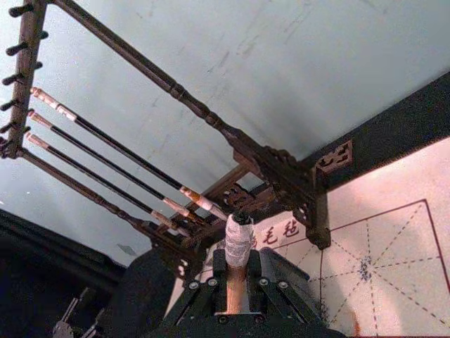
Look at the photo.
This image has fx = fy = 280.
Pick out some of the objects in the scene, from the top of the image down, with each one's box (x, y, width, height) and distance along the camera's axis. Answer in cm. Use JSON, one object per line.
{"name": "dark wooden brush rack", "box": [0, 0, 352, 278], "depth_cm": 27.1}
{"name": "white calligraphy felt mat", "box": [255, 139, 195, 198], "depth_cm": 21.2}

